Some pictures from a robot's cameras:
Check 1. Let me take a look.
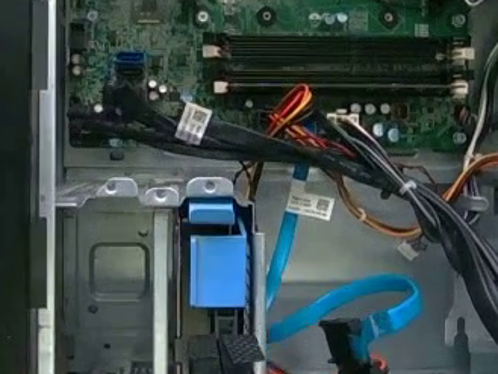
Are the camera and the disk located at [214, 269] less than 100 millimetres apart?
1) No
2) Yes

1

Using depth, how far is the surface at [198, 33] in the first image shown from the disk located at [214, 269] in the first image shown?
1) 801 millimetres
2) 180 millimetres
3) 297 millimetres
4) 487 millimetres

2

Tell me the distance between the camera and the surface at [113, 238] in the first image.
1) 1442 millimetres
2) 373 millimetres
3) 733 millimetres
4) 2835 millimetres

2

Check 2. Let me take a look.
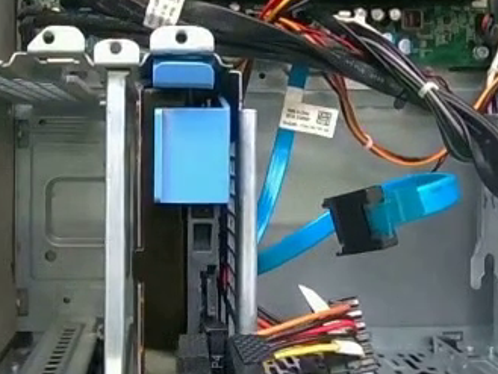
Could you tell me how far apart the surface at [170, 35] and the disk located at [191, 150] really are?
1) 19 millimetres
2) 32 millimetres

2

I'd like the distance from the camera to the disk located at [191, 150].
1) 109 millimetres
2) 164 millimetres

2

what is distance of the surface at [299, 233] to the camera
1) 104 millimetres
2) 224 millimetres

2

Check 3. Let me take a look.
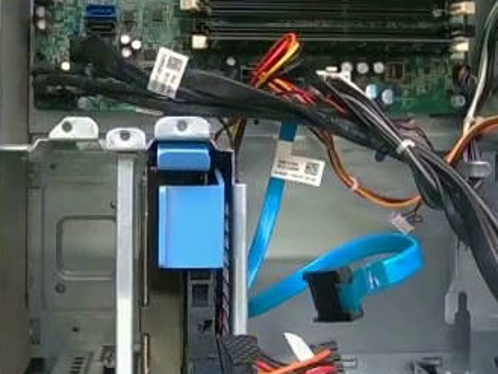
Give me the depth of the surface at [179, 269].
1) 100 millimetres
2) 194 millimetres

2

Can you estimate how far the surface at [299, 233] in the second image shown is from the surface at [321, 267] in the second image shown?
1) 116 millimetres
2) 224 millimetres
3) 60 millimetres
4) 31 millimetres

1

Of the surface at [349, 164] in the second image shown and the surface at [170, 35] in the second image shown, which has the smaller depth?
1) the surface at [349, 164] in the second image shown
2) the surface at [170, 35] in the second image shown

2

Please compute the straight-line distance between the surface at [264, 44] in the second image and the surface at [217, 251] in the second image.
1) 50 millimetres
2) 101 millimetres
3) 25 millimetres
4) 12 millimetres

2

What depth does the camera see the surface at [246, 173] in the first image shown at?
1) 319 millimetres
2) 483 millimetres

1

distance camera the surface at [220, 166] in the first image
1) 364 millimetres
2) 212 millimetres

1

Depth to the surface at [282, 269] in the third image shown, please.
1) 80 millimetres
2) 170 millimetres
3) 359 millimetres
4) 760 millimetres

3

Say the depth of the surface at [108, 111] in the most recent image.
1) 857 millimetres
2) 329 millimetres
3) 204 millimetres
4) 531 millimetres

2

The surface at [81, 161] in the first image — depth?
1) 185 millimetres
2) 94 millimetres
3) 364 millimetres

3

